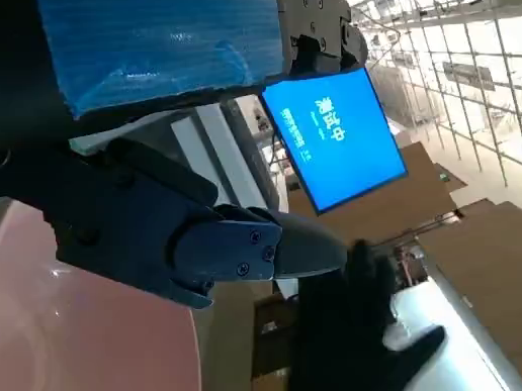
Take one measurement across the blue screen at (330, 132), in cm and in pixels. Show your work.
Physical size ≈ 33.5 cm
Edges: (289, 152), (382, 109)
Size in pixels = √((382 − 289)² + (152 − 109)²) = 102 px
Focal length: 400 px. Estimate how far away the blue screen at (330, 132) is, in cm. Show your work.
Distance = focal length × physical size ÷ size in pixels = 400 × 33.5 ÷ 102 = 131.4 cm
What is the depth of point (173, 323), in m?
0.320
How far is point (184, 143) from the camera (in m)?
1.045
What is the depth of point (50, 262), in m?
0.288
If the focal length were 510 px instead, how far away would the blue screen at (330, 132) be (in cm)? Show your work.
Distance = focal length × physical size ÷ size in pixels = 510 × 33.5 ÷ 102 = 167.5 cm
